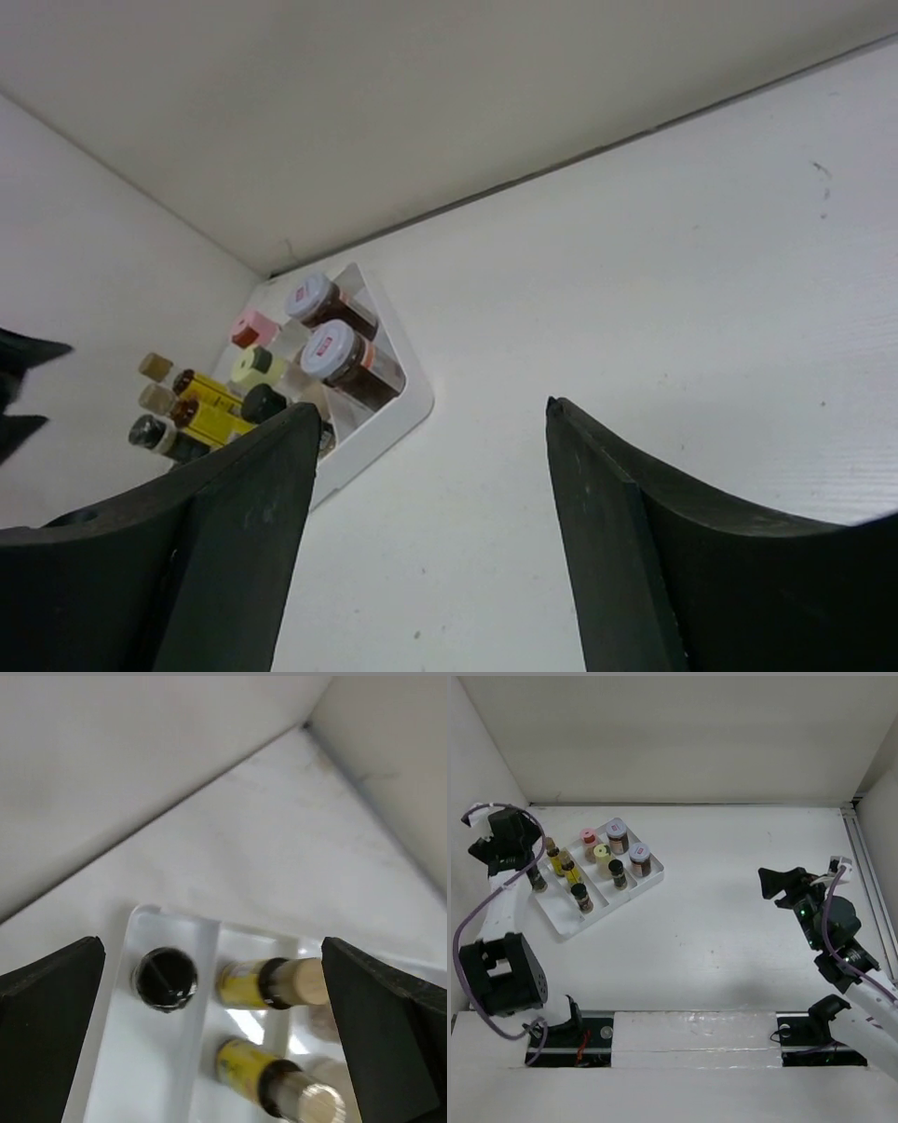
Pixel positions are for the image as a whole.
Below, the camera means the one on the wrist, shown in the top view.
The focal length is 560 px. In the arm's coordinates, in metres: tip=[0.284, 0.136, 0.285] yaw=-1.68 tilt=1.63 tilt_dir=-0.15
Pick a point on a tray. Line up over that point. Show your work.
Tray: pixel (400, 408)
Spot straight below the gripper: (719, 642)
Offset right in the image: about -0.206 m
Offset up in the image: about 0.225 m
Image right, in the arm's axes = (cos(yaw), sin(yaw)) = (cos(-1.68), sin(-1.68)) = (-0.109, -0.994)
Image up, in the arm's axes = (-sin(yaw), cos(yaw)) = (0.994, -0.109)
Move = offset right * image right + offset up * image up = -0.206 * (-0.109, -0.994) + 0.225 * (0.994, -0.109) = (0.246, 0.180) m
New position = tip + move = (0.284, 0.136) + (0.246, 0.180) = (0.530, 0.316) m
Length of the move = sqrt(0.246^2 + 0.180^2) = 0.305 m
Lined up before moving (within 0.02 m)? 0.305 >= 0.02, so no
